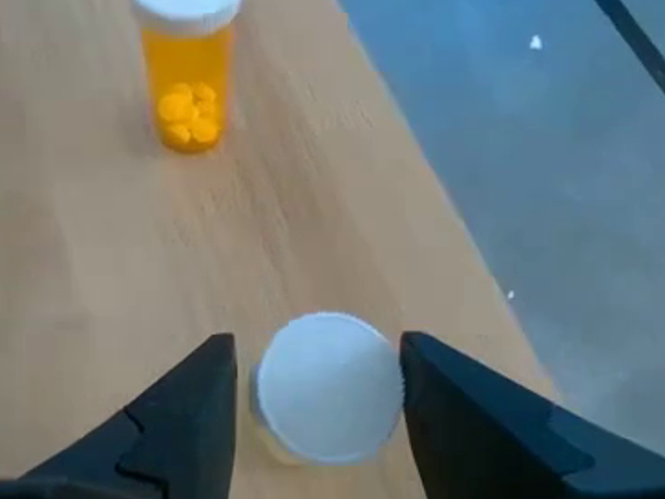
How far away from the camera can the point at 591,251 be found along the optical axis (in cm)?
139.0

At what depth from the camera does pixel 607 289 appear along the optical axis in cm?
136.1

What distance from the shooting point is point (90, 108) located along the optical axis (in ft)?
0.593

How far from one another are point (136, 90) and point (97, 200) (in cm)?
4.1

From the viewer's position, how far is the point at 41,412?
146 millimetres

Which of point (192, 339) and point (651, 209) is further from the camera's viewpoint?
point (651, 209)

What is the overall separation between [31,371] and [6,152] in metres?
0.068

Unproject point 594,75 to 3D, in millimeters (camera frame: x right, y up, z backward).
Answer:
(667, 445, -1590)

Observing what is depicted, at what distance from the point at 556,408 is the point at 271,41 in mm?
165

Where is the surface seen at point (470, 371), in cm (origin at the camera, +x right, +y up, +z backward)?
(2.0, -1.8, -8.9)

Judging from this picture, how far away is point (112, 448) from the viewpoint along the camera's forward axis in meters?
0.061

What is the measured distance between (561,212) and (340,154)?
4.344 feet

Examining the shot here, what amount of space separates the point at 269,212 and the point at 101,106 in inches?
2.52

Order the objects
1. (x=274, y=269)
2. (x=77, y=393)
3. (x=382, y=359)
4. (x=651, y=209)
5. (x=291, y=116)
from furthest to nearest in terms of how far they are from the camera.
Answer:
(x=651, y=209) > (x=291, y=116) > (x=274, y=269) > (x=77, y=393) > (x=382, y=359)

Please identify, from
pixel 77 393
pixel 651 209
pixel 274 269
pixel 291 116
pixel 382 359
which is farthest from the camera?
pixel 651 209

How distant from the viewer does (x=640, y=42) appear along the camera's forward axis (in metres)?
1.669

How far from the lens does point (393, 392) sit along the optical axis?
101 millimetres

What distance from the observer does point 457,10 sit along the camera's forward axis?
158.1 centimetres

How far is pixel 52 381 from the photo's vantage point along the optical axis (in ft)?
0.491

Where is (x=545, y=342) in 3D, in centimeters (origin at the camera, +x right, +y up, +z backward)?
(44.0, -19.5, -128.1)

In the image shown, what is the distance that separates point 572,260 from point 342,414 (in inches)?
54.23

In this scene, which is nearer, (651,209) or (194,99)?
(194,99)

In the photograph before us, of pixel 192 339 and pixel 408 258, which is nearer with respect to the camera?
pixel 192 339
